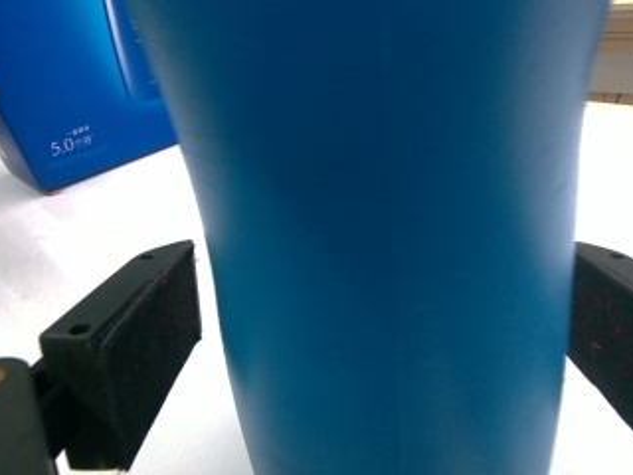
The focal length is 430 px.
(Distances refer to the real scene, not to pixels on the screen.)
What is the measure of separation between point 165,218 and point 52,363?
23.9 centimetres

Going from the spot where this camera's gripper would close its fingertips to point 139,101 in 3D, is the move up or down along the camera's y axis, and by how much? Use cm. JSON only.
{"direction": "up", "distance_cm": 12.4}

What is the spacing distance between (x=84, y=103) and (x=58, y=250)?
0.14m

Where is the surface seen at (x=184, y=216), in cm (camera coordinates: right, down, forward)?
(-8.7, -1.4, 29.0)

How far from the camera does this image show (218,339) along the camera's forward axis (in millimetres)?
189

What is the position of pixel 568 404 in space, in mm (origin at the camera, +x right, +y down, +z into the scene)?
(84, 56, 139)

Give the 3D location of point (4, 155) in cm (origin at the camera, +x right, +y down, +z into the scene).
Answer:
(-26.3, -7.0, 37.4)

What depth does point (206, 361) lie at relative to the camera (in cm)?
17.9

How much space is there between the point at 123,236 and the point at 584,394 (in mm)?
259

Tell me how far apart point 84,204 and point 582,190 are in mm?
343

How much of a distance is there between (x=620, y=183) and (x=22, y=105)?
0.41 meters

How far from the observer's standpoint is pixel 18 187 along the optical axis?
38.2 cm

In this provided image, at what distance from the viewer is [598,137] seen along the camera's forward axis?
1.018 ft

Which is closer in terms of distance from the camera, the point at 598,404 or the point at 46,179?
the point at 598,404

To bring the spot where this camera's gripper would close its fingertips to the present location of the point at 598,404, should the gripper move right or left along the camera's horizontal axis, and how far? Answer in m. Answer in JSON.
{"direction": "right", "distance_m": 0.079}

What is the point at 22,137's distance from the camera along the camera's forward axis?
1.075 ft

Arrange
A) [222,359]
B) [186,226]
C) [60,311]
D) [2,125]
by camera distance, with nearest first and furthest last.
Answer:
[222,359] → [60,311] → [186,226] → [2,125]

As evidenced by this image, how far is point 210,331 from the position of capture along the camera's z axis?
0.20 m

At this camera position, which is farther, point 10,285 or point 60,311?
point 10,285

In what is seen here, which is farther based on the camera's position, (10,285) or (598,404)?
(10,285)

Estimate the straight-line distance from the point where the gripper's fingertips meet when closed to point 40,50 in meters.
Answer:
0.33

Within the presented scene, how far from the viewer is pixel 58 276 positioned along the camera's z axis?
24.9 centimetres

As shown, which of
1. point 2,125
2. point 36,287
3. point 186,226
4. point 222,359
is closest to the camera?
point 222,359

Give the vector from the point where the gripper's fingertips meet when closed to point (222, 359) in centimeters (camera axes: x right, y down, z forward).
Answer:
(-5.2, 4.4, 6.7)

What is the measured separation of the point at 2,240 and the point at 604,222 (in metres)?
0.37

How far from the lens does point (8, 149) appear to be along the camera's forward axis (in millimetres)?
354

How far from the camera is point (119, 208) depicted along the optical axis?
314mm
